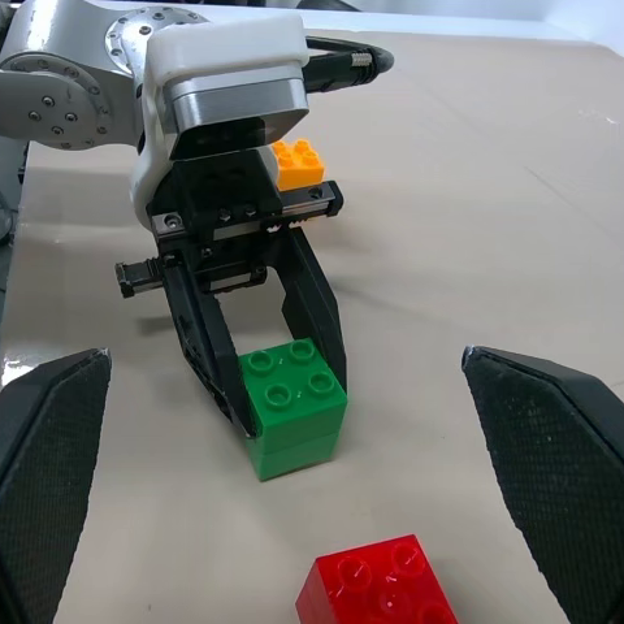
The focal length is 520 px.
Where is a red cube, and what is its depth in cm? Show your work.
Pixel: (377, 584)
Endpoints: (307, 579), (436, 579)
Size in pixels = 436 - 307 = 129 px
Actual size ≈ 3.3 cm
Distance = focal length × actual size / size in pixels = 520 × 3.3 / 129 = 13.3 cm
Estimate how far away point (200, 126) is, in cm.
14.2
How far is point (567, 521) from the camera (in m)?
0.072
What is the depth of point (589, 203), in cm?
36.6
